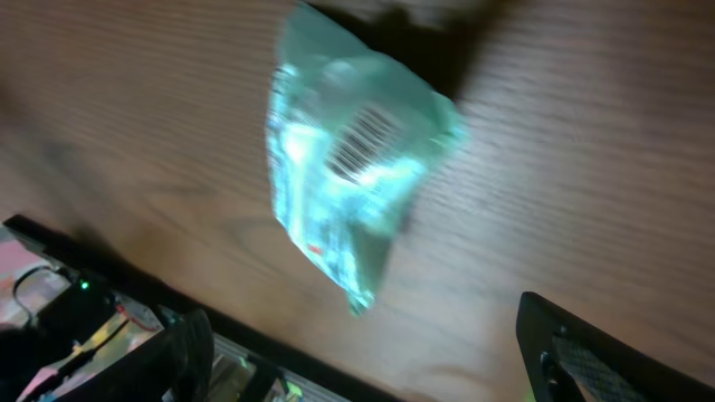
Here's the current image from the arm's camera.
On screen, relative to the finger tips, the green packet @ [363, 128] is higher.
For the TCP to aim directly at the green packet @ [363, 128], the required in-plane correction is 3 millimeters right and 45 millimeters up.
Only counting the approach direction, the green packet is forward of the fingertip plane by 37 millimeters.
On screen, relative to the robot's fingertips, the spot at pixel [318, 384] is lower.
